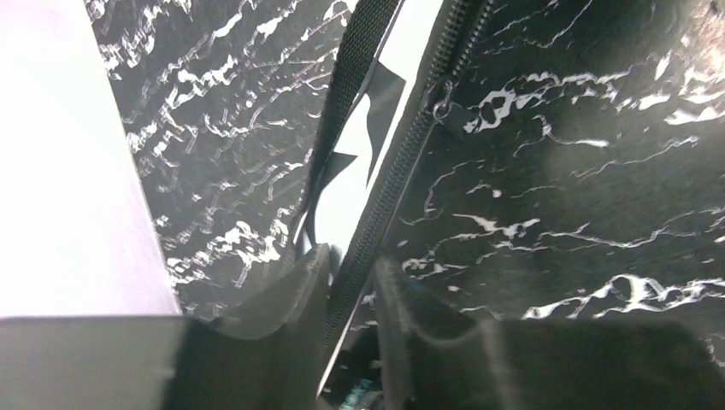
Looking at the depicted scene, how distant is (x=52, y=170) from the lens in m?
0.503

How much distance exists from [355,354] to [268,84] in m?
0.306

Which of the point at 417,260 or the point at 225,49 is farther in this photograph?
the point at 225,49

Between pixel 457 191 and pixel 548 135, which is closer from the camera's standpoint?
pixel 548 135

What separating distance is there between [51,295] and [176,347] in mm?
549

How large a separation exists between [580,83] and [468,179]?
0.329 ft

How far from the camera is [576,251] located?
0.870 feet

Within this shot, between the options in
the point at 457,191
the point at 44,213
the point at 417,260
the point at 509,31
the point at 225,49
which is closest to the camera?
the point at 509,31

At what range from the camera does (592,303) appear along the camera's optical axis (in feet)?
0.868

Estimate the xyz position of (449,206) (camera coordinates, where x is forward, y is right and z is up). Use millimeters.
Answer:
(312, 79, 2)

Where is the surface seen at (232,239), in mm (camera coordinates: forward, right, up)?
(477, -159, -39)

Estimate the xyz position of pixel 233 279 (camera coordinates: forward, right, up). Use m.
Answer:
(0.488, -0.160, -0.093)

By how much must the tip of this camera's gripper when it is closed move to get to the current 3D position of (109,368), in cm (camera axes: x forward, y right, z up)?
(-10.3, -2.9, -0.3)

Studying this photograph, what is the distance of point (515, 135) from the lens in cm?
27.6

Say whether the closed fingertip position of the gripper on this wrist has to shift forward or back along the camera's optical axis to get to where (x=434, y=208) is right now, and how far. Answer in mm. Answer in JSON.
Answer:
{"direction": "forward", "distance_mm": 170}

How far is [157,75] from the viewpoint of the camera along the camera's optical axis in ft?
1.687

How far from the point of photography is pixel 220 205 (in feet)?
1.576

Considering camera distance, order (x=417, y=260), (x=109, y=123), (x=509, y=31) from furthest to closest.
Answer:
1. (x=109, y=123)
2. (x=417, y=260)
3. (x=509, y=31)

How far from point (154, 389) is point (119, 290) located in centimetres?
56.6

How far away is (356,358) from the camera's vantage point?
1.284 feet

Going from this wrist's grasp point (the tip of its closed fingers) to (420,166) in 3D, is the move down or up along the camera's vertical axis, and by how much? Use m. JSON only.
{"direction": "up", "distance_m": 0.054}

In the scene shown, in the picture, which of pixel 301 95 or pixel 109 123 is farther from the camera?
pixel 109 123

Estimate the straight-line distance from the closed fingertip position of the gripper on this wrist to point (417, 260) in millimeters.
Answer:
197

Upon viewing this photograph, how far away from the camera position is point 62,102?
1.758 feet

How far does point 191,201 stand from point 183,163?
0.053 meters

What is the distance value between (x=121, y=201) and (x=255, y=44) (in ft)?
1.099

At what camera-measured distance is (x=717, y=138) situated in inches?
8.52
